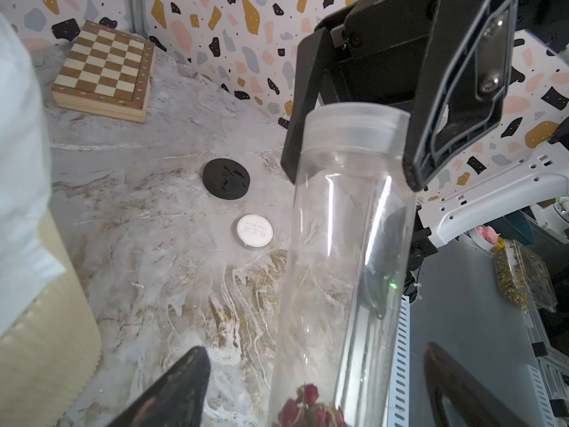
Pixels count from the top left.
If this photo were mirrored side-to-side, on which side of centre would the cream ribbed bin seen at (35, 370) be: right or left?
Right

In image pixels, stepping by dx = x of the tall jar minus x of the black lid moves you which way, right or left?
Right

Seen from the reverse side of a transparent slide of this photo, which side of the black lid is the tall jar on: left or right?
Left

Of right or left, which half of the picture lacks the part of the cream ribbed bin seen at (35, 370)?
Right

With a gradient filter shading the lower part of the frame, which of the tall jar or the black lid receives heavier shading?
The tall jar

